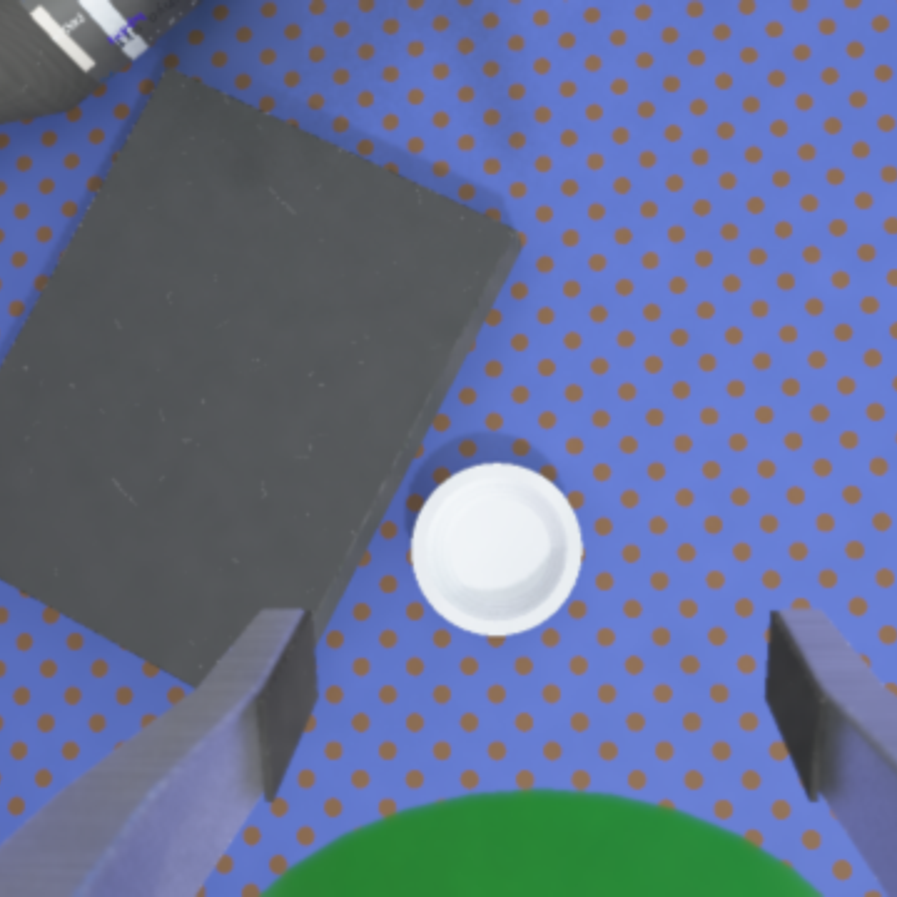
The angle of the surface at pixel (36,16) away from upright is 50 deg.
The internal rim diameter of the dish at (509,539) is 0.048 meters.
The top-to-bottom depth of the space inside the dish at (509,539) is 0.011 meters.
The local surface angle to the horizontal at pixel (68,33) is 60 deg.
